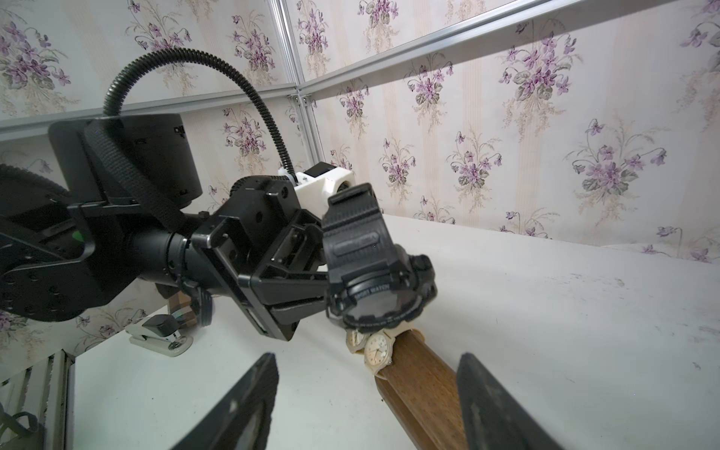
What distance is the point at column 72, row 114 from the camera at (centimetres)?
48.8cm

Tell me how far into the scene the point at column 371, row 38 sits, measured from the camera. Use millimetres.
630mm

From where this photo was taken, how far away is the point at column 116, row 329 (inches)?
22.8in

